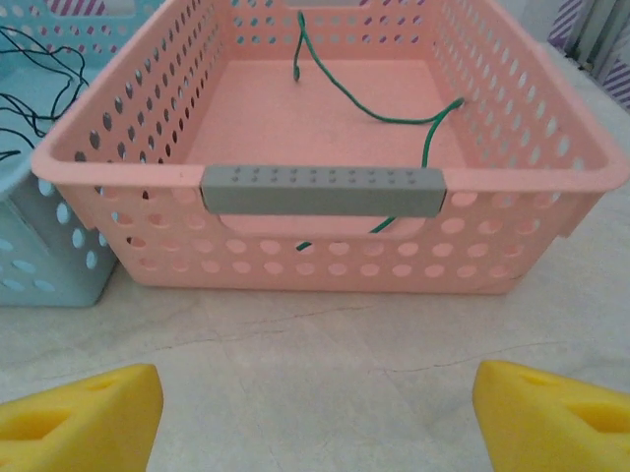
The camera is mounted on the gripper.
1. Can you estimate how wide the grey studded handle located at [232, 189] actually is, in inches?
I'd say 0.6 inches.
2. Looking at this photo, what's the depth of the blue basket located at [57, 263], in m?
0.162 meters or so.
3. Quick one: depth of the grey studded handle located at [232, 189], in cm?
Its depth is about 12.5 centimeters.
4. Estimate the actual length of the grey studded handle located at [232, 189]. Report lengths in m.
Approximately 0.079 meters.
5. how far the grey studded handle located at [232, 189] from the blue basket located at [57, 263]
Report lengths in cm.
9.3 centimeters or so.
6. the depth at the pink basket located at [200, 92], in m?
0.296 meters, roughly.
